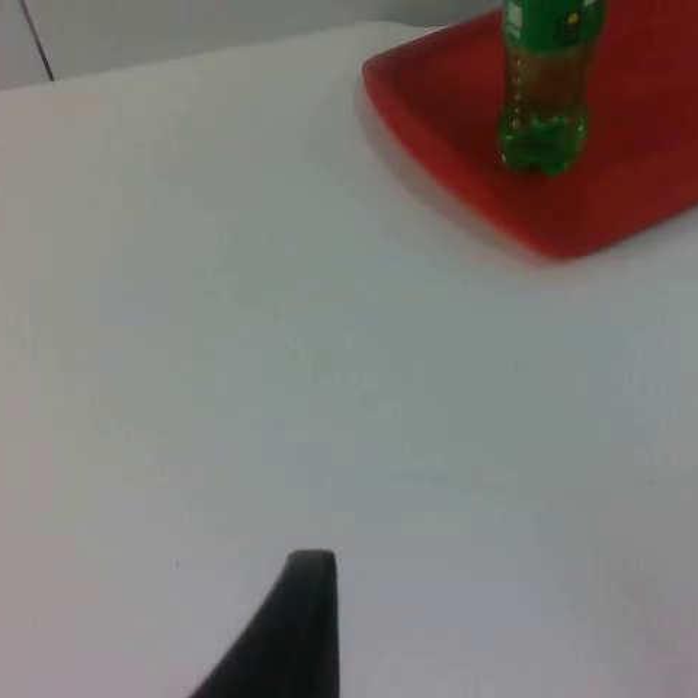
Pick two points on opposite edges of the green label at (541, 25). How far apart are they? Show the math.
Physical size ≈ 5.7 cm
Edge pixels: (503, 25), (601, 25)
Size in pixels = 601 − 503 = 98 px
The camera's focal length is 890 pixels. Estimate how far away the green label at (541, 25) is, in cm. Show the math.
Distance from the camera = focal length × physical size / size in pixels = 890 × 5.7 / 98 = 51.8 cm
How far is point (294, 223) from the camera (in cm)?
60.1
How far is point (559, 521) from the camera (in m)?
0.45
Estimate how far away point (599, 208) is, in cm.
58.2
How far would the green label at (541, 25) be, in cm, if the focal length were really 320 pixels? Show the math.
Distance from the camera = focal length × physical size / size in pixels = 320 × 5.7 / 98 = 18.6 cm
